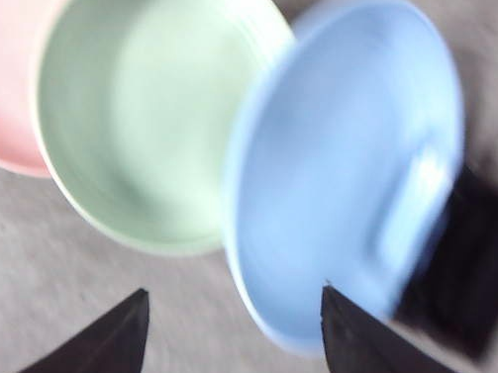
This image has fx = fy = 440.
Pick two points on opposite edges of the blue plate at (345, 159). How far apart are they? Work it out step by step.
Actual span ~ 18.7 cm
Edge pixels: (263, 331), (414, 6)
Span in pixels = sqrt((414 - 263)**2 + (331 - 6)**2) = 358 px
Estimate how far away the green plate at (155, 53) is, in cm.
28.3
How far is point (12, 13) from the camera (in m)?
0.347
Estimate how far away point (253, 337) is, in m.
0.343
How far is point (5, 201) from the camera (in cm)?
43.1
